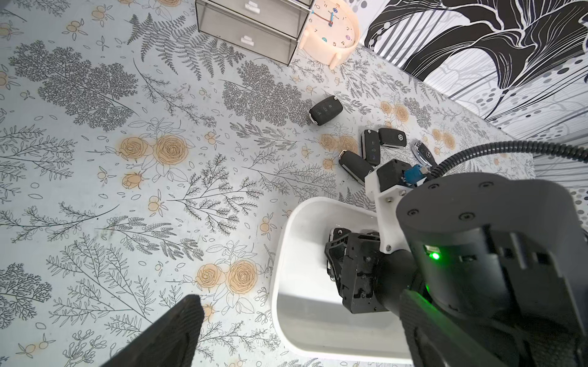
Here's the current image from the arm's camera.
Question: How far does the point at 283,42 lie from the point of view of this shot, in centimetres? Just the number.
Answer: 32.9

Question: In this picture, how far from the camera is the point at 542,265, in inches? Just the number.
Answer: 3.3

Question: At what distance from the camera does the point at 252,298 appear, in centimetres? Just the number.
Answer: 27.0

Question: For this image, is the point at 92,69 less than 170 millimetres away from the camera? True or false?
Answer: False.

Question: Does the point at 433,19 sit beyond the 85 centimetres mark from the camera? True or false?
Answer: False.

